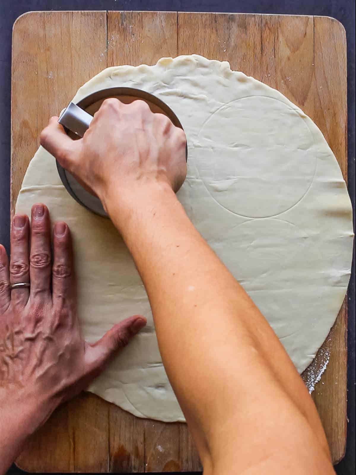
Of the two, the spot at (52,32) and the round metal pastry cutter, the one nearest the camera is the round metal pastry cutter.
The camera is separated from the spot at (317,239) by 65.6 cm.
The distance between the lens and the spot at (232,223) is 65.2 cm.
The spot at (339,280) appears at a camera distance of 65.7 cm.
